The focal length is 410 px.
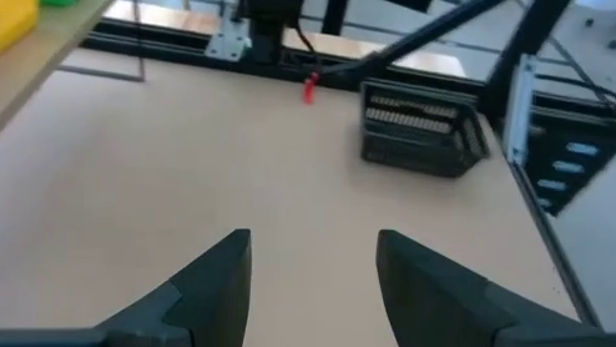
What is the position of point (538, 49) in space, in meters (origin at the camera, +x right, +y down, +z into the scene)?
(0.314, -0.170, 0.574)

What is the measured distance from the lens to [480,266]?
1.414ft

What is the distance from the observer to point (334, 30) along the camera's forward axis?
153.4 centimetres

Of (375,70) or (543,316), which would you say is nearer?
(543,316)

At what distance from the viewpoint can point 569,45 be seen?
10.254ft

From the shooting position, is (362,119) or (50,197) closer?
(50,197)

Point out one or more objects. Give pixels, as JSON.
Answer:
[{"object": "black basket", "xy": [418, 135]}]

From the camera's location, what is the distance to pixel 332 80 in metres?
0.612

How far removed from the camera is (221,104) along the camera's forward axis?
1.774 feet

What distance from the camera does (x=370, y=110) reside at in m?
0.570

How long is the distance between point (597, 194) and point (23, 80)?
2.255 metres

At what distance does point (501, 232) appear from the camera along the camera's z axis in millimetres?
471

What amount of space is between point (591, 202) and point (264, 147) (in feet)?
6.254

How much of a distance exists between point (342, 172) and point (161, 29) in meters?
0.377

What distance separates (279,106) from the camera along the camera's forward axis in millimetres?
561

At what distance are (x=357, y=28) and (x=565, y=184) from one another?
1.875m

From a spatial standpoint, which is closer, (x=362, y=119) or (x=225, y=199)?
(x=225, y=199)

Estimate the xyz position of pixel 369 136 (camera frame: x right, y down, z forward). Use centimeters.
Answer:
(7.0, -4.2, 47.2)
